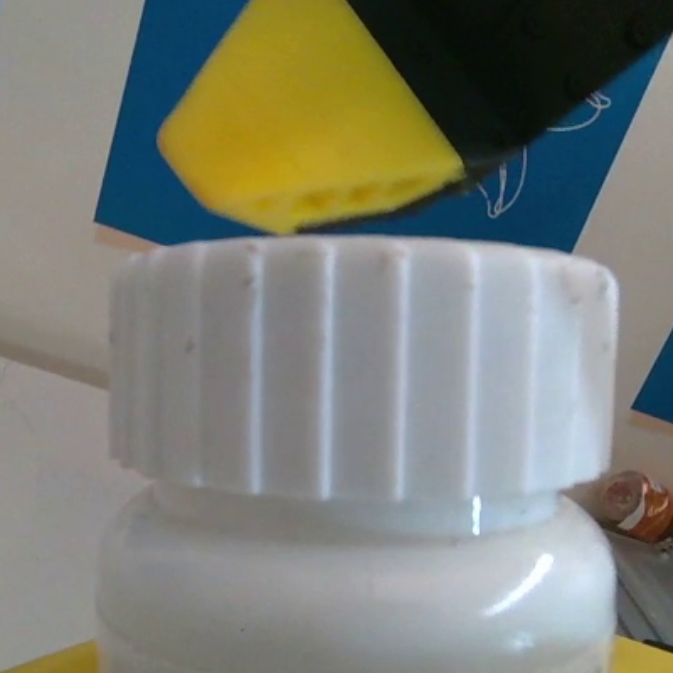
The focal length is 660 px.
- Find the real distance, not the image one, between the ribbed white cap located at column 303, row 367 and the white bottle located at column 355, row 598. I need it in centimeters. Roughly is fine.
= 2
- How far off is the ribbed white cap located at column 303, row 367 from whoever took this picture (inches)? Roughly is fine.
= 2
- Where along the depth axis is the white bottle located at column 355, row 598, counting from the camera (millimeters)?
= 55
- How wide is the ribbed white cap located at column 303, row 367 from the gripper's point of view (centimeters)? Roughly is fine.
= 2
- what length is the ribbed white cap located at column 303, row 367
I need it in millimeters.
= 51
